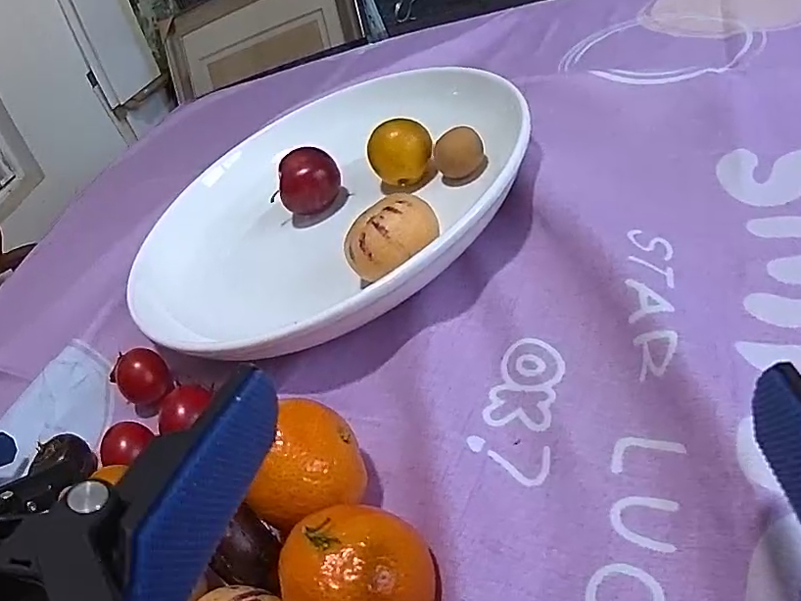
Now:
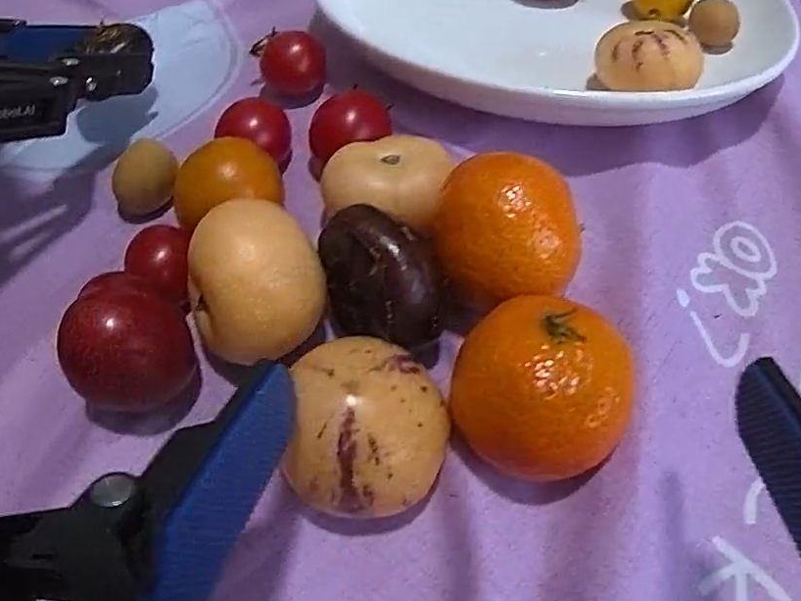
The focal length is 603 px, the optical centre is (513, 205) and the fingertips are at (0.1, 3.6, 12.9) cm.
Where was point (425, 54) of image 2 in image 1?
[224, 330]
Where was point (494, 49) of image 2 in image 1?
[281, 291]
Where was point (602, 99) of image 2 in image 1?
[365, 297]
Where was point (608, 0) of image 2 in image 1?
[371, 182]
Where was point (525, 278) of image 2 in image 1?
[305, 502]
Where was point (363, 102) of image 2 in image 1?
[188, 393]
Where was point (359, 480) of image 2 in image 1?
out of view
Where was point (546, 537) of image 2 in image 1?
out of view
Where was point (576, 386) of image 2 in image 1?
[351, 576]
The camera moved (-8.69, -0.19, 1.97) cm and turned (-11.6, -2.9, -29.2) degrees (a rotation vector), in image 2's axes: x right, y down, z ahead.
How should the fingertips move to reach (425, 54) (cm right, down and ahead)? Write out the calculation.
Match in image 1: (224, 330)
Lens distortion: too large to triangulate
Estimated depth ≈ 27.6 cm
Right of the camera ≈ -4.2 cm
Down from the camera ≈ -7.1 cm
From the fingertips = (right, down, depth) - fingertips = (-4.2, -7.1, 27.6) - (0.1, 3.6, 12.9) = (-4.3, -10.7, 14.7) cm
Would closing now pinch that exact spot? no
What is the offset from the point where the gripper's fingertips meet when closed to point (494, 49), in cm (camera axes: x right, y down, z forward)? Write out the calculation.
Match in image 1: (281, 291)
Lens distortion: too large to triangulate
Estimated depth ≈ 28.6 cm
Right of the camera = (x - centre x) · depth / focal length = (494 - 513) · 28.6 / 603 = -0.9 cm
Down from the camera = (y - centre y) · depth / focal length = (49 - 205) · 28.6 / 603 = -7.4 cm
From the fingertips = (right, down, depth) - fingertips = (-0.9, -7.4, 28.6) - (0.1, 3.6, 12.9) = (-1.0, -11.0, 15.7) cm
Would closing now pinch that exact spot? no
